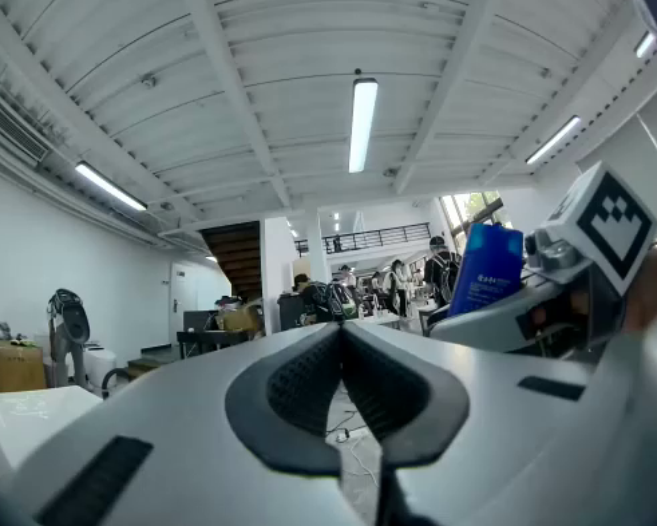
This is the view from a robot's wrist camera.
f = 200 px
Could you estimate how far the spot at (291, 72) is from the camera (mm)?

1145 millimeters

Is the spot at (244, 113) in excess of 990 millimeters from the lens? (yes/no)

yes

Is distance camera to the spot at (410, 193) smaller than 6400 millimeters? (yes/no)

yes

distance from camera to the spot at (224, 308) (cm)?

338 centimeters

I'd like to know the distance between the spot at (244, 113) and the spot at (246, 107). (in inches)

3 inches

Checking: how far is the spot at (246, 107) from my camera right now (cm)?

134 centimeters

